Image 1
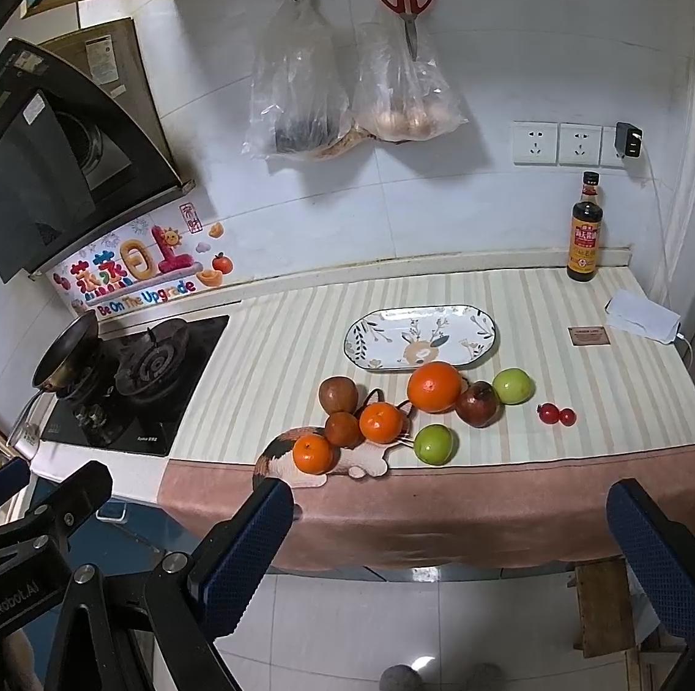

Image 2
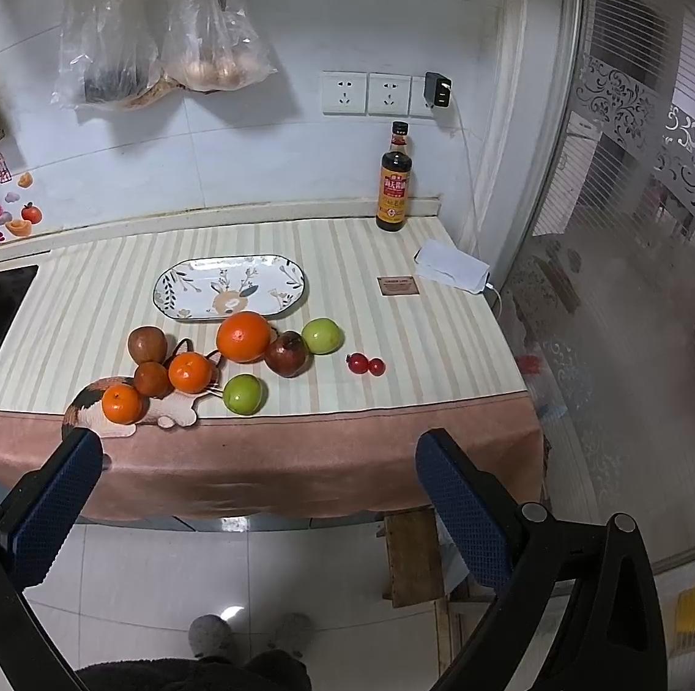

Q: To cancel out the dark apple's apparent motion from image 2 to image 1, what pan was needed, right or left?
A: right
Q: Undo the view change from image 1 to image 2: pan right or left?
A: left
